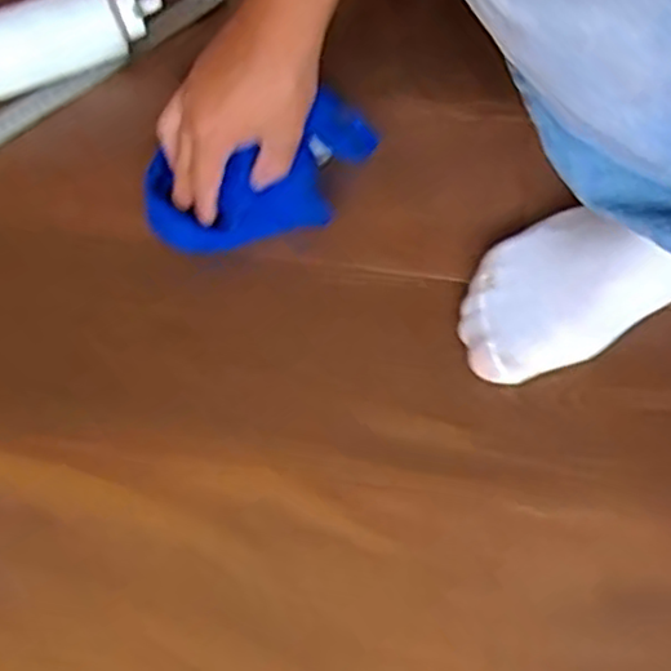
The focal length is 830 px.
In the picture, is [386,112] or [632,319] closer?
[632,319]

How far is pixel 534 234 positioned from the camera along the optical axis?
0.57 meters

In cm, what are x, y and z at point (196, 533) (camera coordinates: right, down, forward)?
(-8.3, 11.8, 51.0)

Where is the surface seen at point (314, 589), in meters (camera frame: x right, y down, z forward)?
(-0.012, 0.147, 0.498)

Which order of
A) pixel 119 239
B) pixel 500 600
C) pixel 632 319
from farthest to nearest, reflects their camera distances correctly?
1. pixel 119 239
2. pixel 632 319
3. pixel 500 600

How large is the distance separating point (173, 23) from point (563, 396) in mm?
439

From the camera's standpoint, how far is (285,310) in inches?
22.93

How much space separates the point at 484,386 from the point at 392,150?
0.686 ft

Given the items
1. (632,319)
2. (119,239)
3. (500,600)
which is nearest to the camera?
(500,600)

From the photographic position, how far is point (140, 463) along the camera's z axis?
1.742 feet

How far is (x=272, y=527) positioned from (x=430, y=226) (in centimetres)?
24.5

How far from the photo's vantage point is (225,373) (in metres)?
0.56

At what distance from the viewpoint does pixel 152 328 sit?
0.57m

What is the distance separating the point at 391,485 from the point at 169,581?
14.3 cm

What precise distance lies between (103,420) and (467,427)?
235 millimetres

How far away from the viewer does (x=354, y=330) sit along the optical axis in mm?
576

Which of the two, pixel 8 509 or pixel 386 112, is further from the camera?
pixel 386 112

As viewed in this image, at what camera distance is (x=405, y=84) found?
0.67 m

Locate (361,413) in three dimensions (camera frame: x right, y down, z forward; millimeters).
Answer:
(17, 50, 547)

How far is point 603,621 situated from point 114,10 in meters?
0.56

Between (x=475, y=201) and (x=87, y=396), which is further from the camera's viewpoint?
(x=475, y=201)

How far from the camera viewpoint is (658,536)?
498 mm

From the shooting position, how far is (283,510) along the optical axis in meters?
0.52
